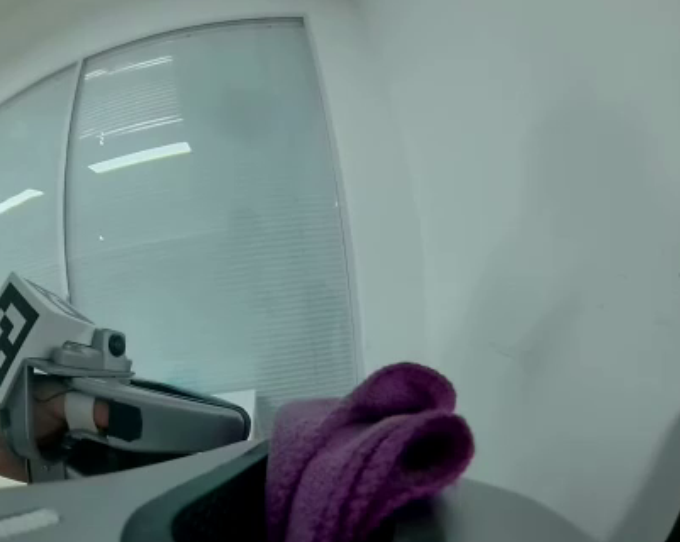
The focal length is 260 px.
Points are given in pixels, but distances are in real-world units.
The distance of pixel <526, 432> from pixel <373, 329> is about 60.9 cm.
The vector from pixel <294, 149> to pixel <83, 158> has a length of 95.1 cm.
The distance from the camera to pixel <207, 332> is 84.6 cm.
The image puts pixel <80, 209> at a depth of 75.8 cm.
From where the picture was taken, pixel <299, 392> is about 89.2 cm away.
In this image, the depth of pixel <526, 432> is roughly 54.7 cm.
